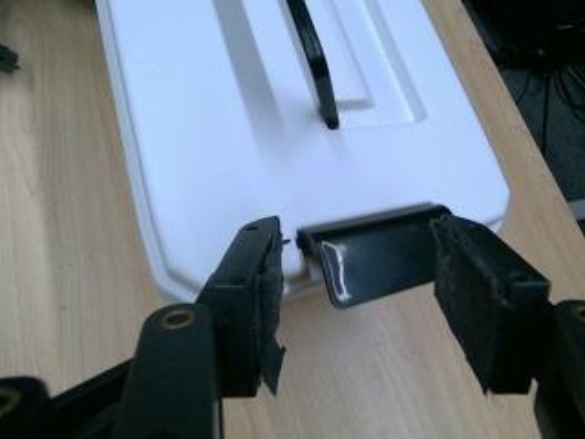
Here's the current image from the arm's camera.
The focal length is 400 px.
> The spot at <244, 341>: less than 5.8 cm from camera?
No
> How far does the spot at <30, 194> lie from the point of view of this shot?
29.3 cm
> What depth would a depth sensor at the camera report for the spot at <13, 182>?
29.3 cm
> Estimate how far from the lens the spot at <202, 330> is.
6.5 cm
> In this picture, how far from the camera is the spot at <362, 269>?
15.8 cm
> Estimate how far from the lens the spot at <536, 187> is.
41.2 cm
